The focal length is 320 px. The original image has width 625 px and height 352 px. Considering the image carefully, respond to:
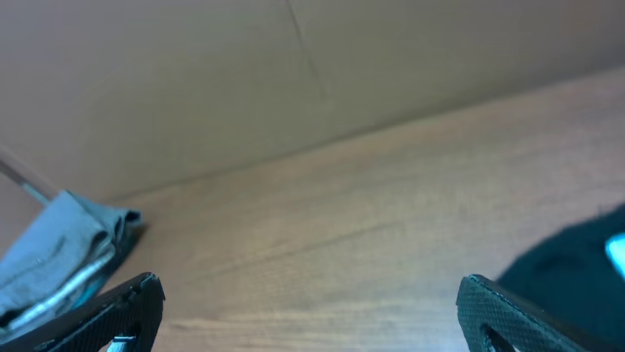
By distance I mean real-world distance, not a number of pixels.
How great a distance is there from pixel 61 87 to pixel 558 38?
3.026 ft

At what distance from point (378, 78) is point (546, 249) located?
0.38 metres

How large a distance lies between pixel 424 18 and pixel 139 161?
0.69 meters

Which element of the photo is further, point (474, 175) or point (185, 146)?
point (185, 146)

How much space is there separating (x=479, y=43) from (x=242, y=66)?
0.41 meters

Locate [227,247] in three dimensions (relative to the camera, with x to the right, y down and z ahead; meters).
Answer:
(-0.139, 0.123, 0.534)

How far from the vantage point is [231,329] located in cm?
40.4

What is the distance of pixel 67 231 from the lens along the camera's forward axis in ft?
2.02

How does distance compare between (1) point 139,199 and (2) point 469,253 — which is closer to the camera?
(2) point 469,253

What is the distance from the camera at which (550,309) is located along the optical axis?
0.923ft

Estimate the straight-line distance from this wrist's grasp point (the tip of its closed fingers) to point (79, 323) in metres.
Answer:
0.06

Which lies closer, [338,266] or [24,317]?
[338,266]

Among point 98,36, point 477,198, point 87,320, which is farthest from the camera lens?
point 98,36

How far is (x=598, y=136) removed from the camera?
1.387ft

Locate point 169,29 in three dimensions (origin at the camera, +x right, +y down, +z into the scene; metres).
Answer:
(-0.241, -0.249, 0.540)

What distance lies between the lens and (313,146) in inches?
27.11

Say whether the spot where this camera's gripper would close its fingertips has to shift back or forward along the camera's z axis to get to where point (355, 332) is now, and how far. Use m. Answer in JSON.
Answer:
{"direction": "forward", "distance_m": 0.246}

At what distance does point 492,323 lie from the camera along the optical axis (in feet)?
0.26

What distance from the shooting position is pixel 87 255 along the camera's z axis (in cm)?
56.1

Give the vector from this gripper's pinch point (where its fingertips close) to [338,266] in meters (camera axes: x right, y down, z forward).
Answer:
(0.038, 0.086, 0.324)

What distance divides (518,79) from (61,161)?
1.04m

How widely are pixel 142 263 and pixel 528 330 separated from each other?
25.69 inches

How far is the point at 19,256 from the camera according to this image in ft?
2.06

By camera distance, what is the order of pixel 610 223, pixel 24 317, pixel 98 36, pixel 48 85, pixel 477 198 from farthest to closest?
pixel 48 85
pixel 98 36
pixel 24 317
pixel 477 198
pixel 610 223

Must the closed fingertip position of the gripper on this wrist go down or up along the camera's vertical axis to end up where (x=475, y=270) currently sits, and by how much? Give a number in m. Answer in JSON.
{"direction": "down", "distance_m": 0.070}

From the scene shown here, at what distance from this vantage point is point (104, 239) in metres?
0.58

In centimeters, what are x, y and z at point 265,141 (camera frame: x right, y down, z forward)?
(-9.7, -7.3, 69.0)
